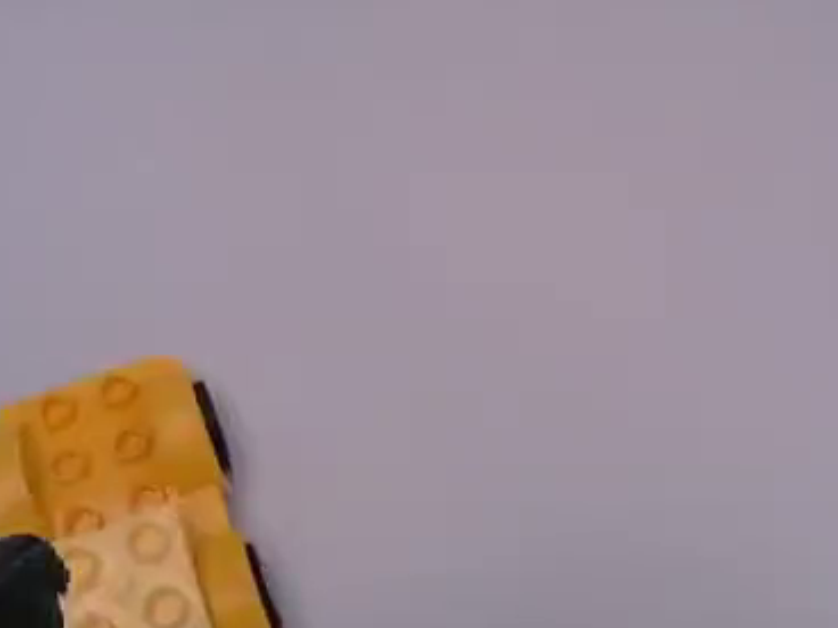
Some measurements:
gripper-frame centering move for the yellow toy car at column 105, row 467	left: 10.0 cm, down: 7.8 cm
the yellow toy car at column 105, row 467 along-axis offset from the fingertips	11.3 cm
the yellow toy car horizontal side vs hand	left
